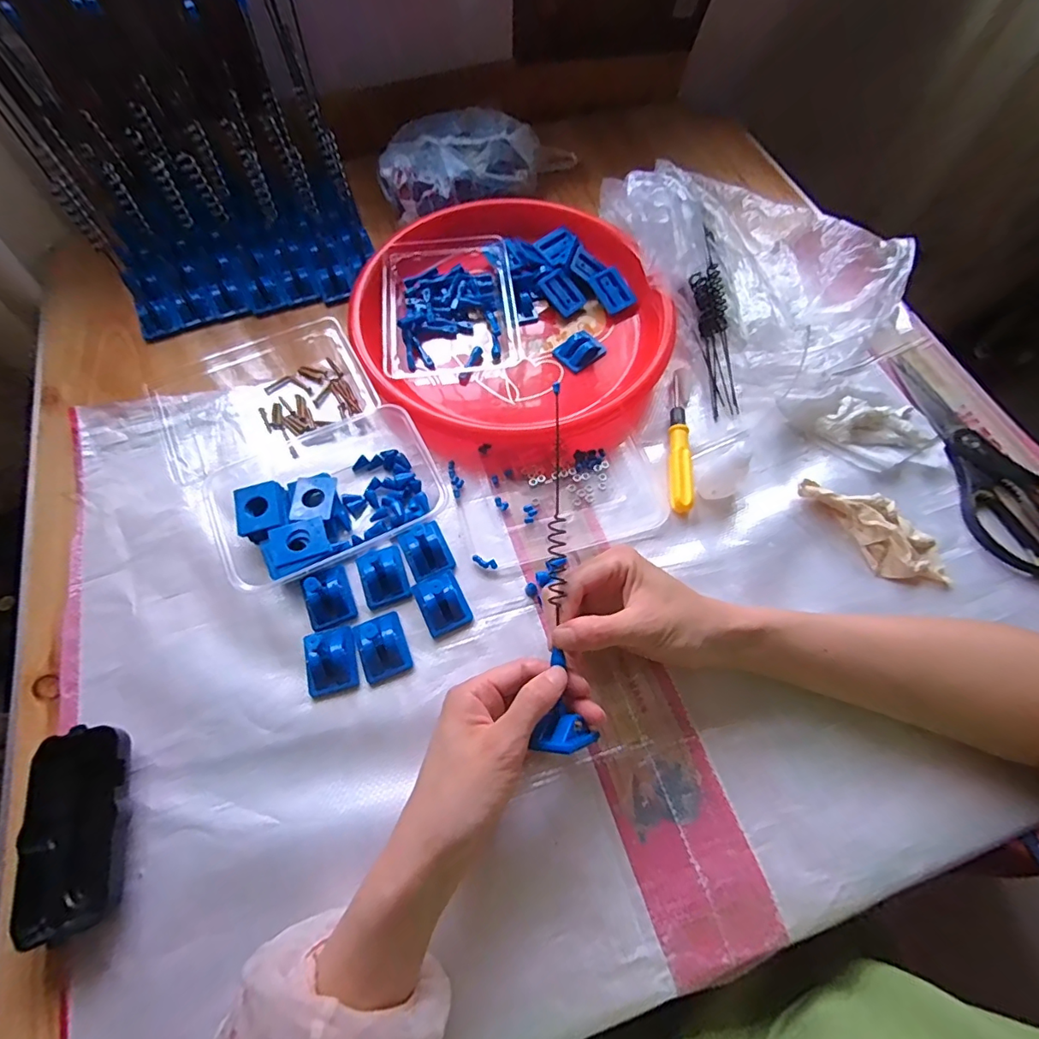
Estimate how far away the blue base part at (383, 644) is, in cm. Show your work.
Edge pixels: (373, 618), (392, 679)
Physical span ≈ 4.5 cm
Span in pixels = √((392 − 373)² + (679 − 618)²) = 64 px
Focal length ≈ 510 px
Depth = focal length × physical span ÷ span in pixels = 510 × 4.5 ÷ 64 = 35.9 cm
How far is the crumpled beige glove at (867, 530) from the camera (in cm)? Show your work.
Edge pixels: (798, 484), (949, 583)
Physical span ≈ 14.1 cm
Span in pixels = √((949 − 798)² + (583 − 484)²) = 181 px
Depth = focal length × physical span ÷ span in pixels = 510 × 14.1 ÷ 181 = 39.7 cm
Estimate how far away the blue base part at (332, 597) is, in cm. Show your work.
Edge pixels: (319, 571), (337, 626)
Physical span ≈ 4.3 cm
Span in pixels = √((337 − 319)² + (626 − 571)²) = 58 px
Depth = focal length × physical span ÷ span in pixels = 510 × 4.3 ÷ 58 = 37.8 cm
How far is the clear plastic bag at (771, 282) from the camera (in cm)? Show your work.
Edge pixels: (601, 209), (901, 306)
Physical span ≈ 29.5 cm
Span in pixels = √((901 − 601)² + (306 − 209)²) = 315 px
Depth = focal length × physical span ÷ span in pixels = 510 × 29.5 ÷ 315 = 47.8 cm
